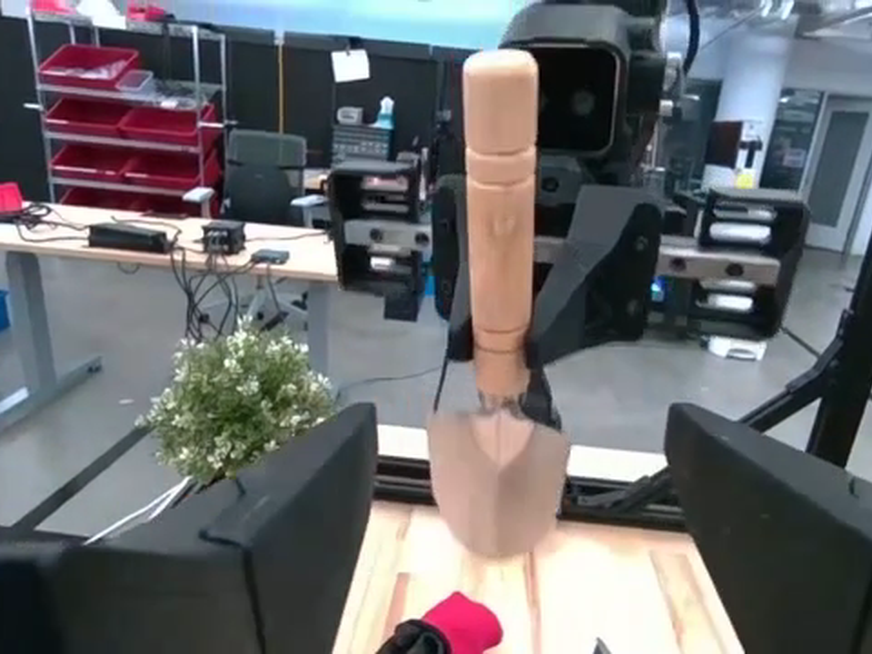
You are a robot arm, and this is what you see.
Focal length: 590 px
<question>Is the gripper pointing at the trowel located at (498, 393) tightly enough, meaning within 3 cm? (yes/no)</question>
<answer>yes</answer>
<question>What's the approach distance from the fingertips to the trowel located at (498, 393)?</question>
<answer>~5.0 cm</answer>
